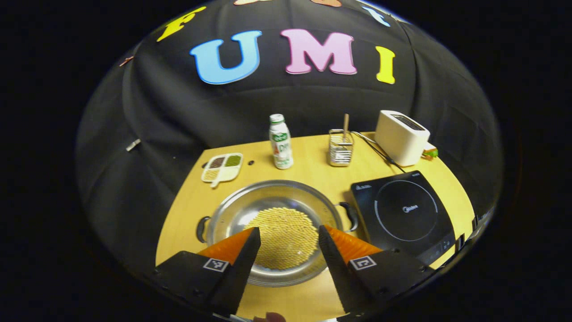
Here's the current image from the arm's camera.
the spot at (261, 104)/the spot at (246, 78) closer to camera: spot at (246, 78)
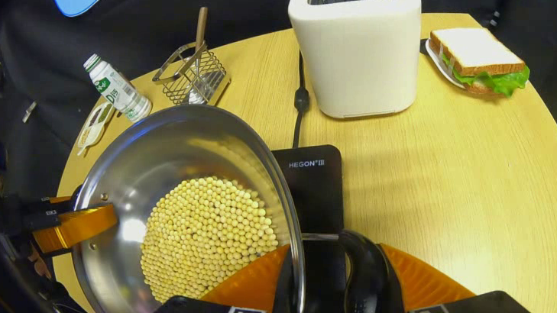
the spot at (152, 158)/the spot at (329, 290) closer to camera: spot at (329, 290)
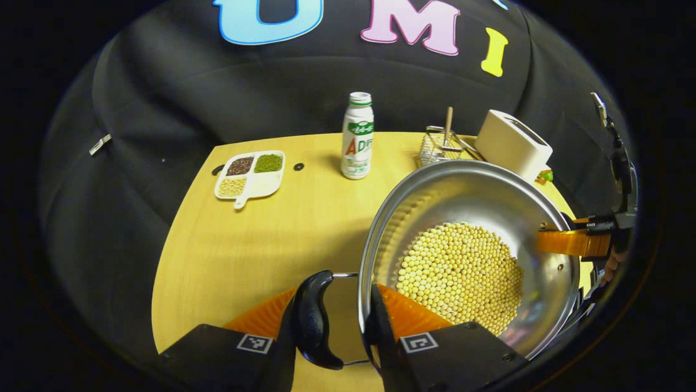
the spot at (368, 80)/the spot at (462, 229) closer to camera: spot at (462, 229)
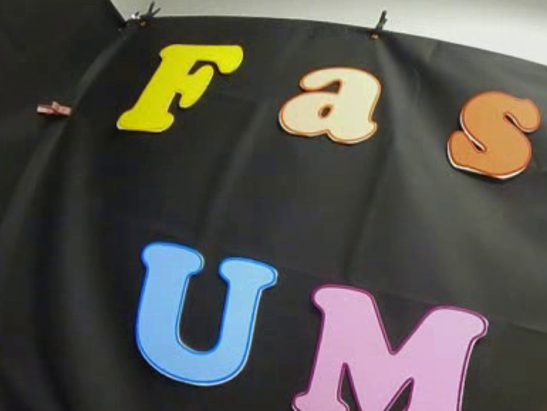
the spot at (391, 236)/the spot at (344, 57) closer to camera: spot at (391, 236)
